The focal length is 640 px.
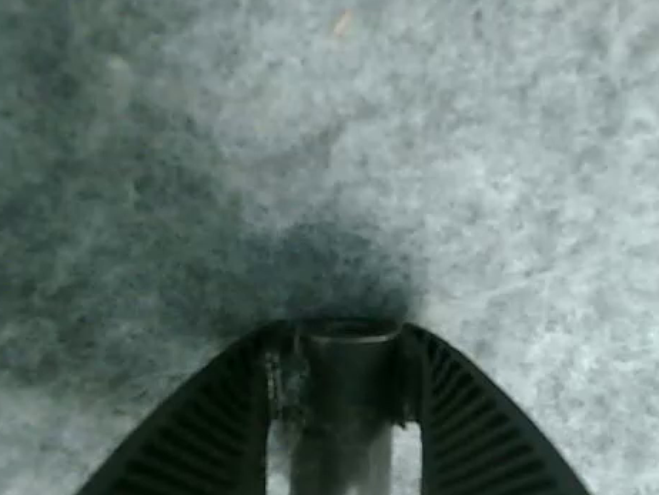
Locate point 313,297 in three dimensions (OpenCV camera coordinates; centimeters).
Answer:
(-0.3, 0.9, 11.4)

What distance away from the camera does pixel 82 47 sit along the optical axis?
104 millimetres

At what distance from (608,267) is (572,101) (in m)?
0.03

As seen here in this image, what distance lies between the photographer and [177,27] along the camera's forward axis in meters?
0.10

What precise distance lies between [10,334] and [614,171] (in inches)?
4.19

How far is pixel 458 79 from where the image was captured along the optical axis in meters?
0.10

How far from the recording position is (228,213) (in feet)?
0.36

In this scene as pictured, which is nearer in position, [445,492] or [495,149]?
[445,492]

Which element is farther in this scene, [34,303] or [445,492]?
[34,303]

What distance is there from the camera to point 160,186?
109mm

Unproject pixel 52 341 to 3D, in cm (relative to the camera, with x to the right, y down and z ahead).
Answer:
(-4.8, 1.6, 11.7)

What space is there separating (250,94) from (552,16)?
0.05 metres

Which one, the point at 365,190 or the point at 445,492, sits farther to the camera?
the point at 365,190

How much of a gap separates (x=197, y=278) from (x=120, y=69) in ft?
0.12

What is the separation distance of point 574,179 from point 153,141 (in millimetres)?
70

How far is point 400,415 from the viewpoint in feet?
0.35

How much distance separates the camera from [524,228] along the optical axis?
0.353 feet

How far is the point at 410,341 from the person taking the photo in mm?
106

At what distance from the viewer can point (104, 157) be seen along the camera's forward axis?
0.354 feet

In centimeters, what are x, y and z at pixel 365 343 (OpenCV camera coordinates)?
(0.6, 1.5, 9.9)

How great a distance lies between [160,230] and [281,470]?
0.05 metres
